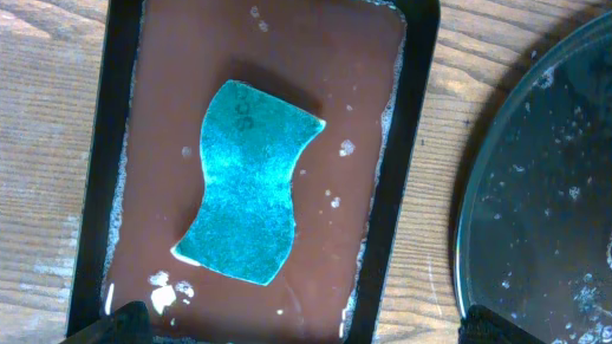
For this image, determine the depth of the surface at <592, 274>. around 12.1 inches
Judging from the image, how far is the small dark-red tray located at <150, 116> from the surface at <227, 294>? around 5.2 inches
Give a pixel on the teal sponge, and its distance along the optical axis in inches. <247, 182>, 9.4 inches
